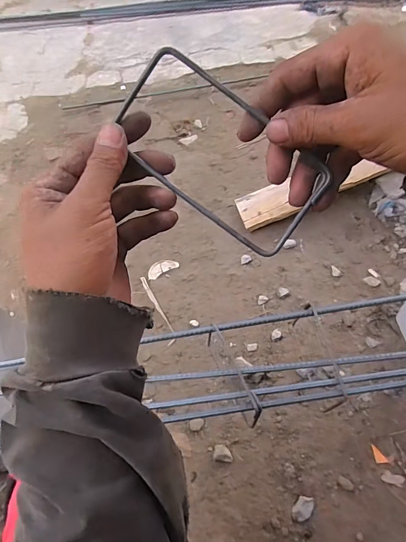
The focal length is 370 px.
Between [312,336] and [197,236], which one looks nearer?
[312,336]

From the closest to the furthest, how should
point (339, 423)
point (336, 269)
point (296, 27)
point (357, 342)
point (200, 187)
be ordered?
1. point (339, 423)
2. point (357, 342)
3. point (336, 269)
4. point (200, 187)
5. point (296, 27)

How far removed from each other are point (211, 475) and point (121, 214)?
20.84 inches

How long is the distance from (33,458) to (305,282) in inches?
27.60

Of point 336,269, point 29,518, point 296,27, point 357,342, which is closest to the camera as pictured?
point 29,518

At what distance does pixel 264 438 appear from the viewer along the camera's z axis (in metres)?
0.657

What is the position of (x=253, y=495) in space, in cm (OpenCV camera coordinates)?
(8.3, 36.7, 61.3)

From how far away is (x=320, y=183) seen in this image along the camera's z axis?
0.827 ft

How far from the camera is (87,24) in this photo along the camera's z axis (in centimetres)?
158.1

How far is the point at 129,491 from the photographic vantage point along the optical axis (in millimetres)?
232

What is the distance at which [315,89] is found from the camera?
0.231 m

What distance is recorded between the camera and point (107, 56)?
4.662 ft

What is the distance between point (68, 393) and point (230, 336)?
589 mm

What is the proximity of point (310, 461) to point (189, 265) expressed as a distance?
46.8 centimetres

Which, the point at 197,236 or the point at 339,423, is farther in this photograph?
the point at 197,236

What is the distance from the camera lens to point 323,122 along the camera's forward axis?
21.3cm

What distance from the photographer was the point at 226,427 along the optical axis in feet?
2.215

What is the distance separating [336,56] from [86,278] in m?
0.187

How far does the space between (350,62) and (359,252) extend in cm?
72.0

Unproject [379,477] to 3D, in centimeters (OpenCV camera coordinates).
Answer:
(28.8, 33.6, 60.9)

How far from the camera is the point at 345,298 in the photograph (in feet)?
2.611

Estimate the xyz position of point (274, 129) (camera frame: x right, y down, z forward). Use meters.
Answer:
(0.045, -0.089, 0.236)

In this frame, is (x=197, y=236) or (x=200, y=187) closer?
(x=197, y=236)
